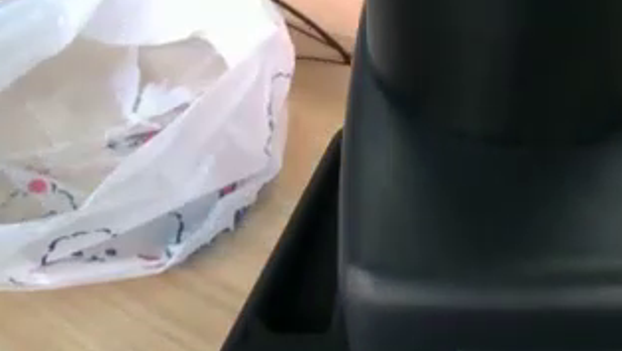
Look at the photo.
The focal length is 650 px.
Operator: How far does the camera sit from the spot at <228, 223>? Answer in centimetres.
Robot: 38.7
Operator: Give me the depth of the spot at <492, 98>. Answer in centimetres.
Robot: 6.4
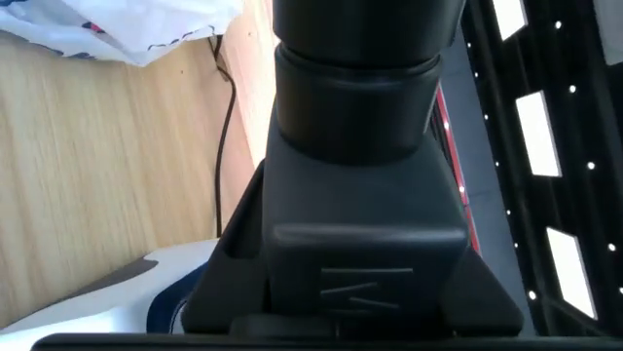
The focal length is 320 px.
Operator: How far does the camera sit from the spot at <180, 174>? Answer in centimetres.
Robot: 27.5
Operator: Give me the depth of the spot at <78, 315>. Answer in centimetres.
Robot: 10.8
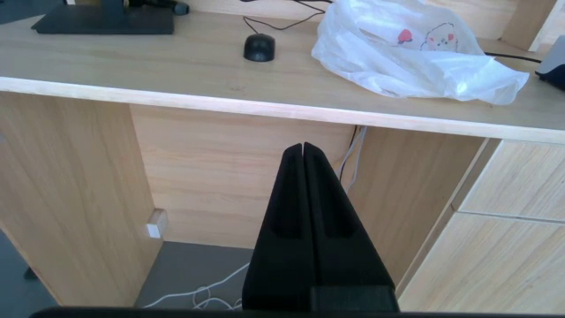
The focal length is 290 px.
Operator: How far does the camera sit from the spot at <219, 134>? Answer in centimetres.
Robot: 92.9
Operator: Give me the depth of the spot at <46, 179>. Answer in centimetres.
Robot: 61.3
